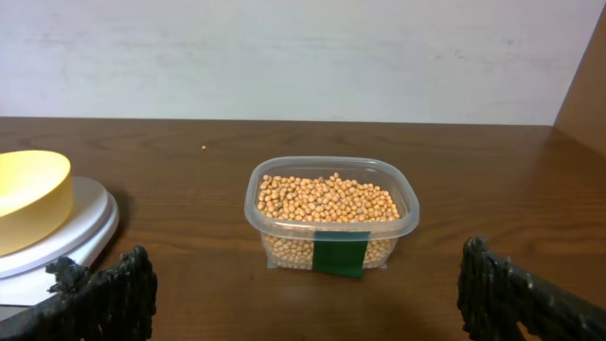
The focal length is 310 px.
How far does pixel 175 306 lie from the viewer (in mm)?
264

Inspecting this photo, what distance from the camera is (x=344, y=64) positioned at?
1.851 ft

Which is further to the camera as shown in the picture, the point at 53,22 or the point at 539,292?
the point at 53,22

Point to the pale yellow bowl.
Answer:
[30, 198]

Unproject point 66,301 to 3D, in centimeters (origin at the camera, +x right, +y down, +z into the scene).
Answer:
(-5.2, 2.9, 6.7)

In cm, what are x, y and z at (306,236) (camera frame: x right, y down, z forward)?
(0.5, 5.5, 25.0)

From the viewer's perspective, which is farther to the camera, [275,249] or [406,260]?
[406,260]

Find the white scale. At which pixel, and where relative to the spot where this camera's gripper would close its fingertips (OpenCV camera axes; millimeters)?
[81, 227], offset (-206, 21, 192)

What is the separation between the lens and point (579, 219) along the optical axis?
379mm

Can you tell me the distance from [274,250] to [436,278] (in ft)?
0.524

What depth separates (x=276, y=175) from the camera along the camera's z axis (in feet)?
1.086

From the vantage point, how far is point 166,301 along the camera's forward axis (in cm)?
26.9

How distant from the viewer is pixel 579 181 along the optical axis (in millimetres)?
454

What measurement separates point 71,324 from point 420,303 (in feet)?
0.901

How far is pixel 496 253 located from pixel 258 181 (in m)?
0.265

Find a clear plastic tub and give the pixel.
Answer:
(402,205)

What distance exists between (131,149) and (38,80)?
25.3 cm

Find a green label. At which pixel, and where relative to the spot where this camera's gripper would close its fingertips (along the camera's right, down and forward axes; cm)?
(340, 253), offset (3.6, 4.0, 17.6)

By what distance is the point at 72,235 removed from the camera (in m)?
0.277

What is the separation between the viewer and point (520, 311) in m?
0.065
